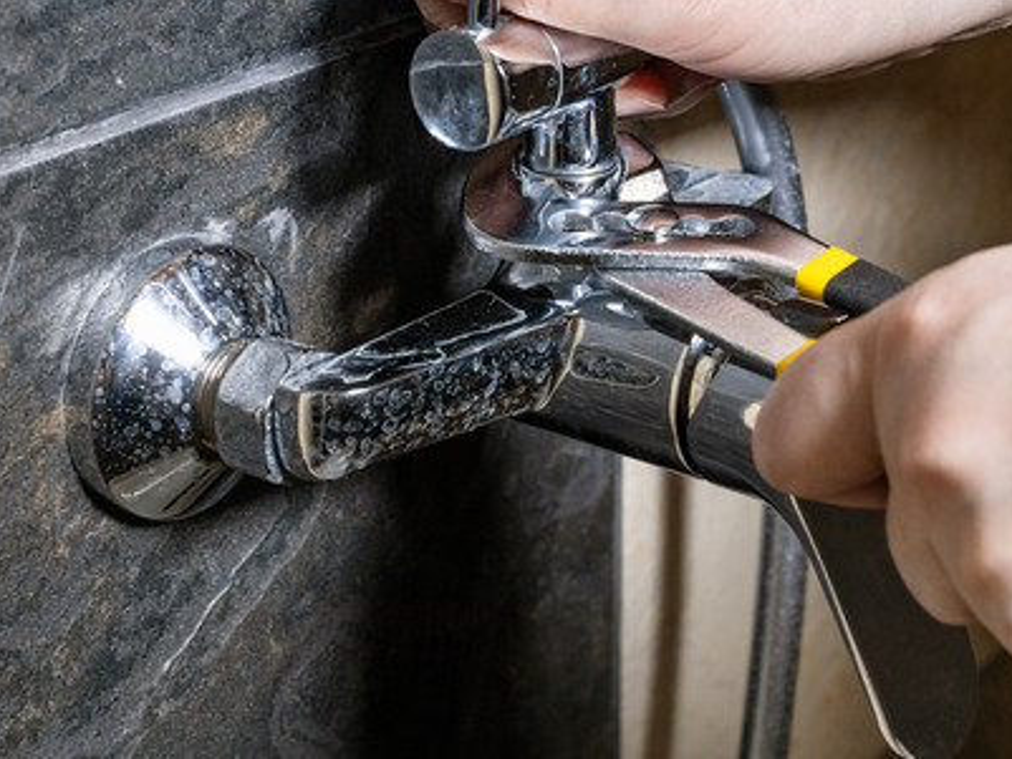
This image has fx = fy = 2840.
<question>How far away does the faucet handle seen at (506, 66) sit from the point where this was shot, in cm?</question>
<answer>61.6cm.</answer>
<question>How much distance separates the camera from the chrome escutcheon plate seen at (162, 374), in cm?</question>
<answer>63.9cm.</answer>
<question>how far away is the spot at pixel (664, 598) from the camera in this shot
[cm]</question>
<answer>90.7cm.</answer>
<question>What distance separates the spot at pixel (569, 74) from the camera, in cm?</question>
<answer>64.1cm.</answer>
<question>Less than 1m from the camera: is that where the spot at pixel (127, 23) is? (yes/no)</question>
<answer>Yes.</answer>
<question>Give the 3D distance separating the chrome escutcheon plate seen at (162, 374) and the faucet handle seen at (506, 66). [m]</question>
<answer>0.107m.</answer>
